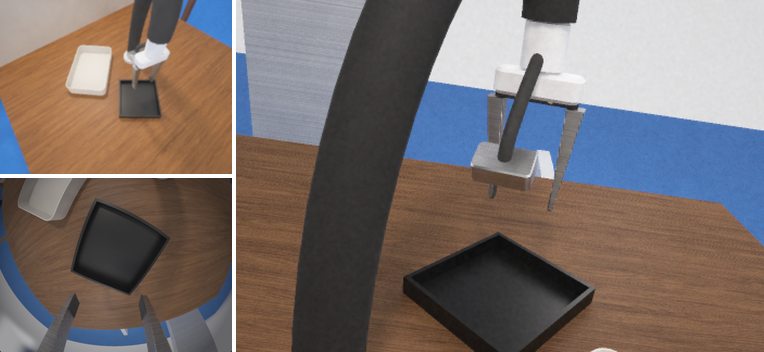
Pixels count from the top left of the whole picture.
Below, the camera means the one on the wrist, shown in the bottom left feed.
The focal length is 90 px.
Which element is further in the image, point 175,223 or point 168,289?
point 168,289

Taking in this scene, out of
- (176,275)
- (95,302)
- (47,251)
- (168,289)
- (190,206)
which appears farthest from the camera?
(95,302)

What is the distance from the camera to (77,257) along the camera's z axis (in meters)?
0.213

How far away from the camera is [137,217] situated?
150mm

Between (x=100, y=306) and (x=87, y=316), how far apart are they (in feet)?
0.395

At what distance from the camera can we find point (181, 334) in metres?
0.694

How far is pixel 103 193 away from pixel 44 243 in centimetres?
21.4

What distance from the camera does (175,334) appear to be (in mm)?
727

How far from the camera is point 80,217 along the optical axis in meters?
0.174

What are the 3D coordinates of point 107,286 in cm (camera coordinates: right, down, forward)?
(-2.1, 5.5, 22.8)

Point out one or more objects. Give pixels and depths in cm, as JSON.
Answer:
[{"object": "tray", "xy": [116, 247], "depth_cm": 20.3}]

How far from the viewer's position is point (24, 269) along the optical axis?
255 mm

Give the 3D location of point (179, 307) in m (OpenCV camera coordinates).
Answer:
(0.305, 0.205, 0.320)

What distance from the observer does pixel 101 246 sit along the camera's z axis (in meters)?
0.203

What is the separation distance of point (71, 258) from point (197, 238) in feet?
1.201

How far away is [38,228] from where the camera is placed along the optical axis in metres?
0.180

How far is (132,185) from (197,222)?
201 mm
